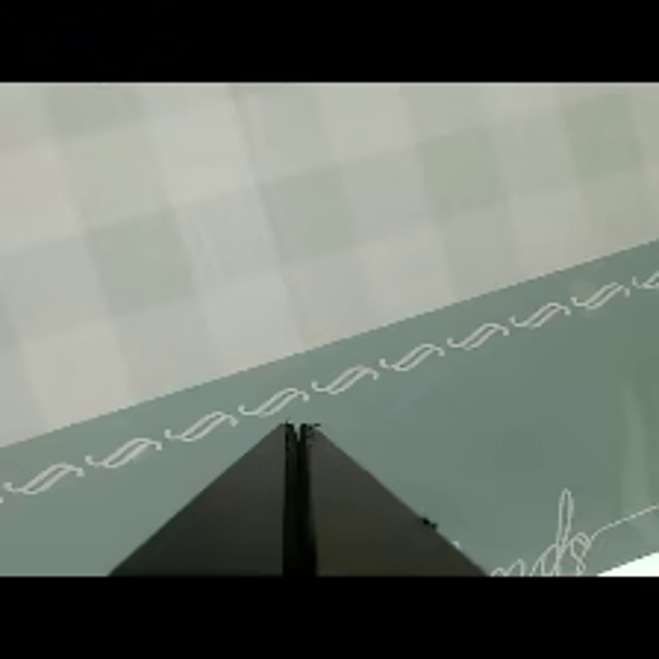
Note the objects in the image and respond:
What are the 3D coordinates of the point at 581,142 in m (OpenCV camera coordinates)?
(0.139, -0.101, 0.358)

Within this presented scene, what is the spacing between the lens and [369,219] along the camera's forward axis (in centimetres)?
33.5

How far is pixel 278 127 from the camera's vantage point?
0.324 meters

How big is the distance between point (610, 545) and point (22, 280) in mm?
315

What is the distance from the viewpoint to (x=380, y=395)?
0.338 meters

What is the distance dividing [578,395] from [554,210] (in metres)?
0.095

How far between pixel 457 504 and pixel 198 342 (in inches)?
5.88

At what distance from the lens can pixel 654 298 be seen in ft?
1.213

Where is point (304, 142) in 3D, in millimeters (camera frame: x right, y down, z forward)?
(-1, -92, 327)

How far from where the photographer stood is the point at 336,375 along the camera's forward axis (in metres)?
0.333

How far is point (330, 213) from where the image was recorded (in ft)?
1.084

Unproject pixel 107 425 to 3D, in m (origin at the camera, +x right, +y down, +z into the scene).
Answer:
(-0.088, 0.037, 0.311)

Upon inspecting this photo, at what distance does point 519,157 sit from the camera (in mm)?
351

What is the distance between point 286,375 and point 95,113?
14.3cm

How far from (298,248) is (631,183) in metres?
0.180

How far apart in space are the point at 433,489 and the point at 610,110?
0.213 metres

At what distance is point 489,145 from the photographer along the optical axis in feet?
1.139

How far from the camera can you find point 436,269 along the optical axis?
0.343 metres
